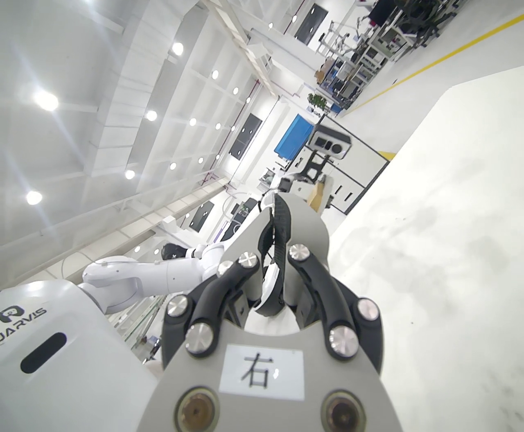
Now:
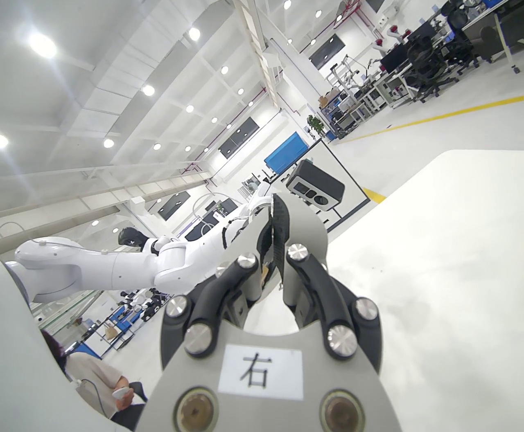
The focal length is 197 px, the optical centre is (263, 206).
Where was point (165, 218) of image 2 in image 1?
[197, 230]
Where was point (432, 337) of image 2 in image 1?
[460, 264]
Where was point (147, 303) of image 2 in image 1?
hidden
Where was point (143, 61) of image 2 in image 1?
[139, 89]
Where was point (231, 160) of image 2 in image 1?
[243, 160]
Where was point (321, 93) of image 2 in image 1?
[316, 68]
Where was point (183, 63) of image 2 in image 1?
[175, 80]
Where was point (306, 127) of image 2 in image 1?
[309, 106]
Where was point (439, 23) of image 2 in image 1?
out of view
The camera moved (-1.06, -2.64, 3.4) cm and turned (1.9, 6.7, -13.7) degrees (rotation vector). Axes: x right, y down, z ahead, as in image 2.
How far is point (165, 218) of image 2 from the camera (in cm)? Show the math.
Same point in image 1: (197, 230)
Lens distortion: small
Without the rotation = (197, 230) rotated by (-1.9, -6.7, 13.7) degrees = (165, 218)
Disparity in x = 165 - 165 = 0 px, too small to triangulate
Depth: about 596.0 cm
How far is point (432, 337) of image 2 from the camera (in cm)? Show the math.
Same point in image 1: (460, 264)
Lens distortion: too large to triangulate
Depth: about 22.5 cm
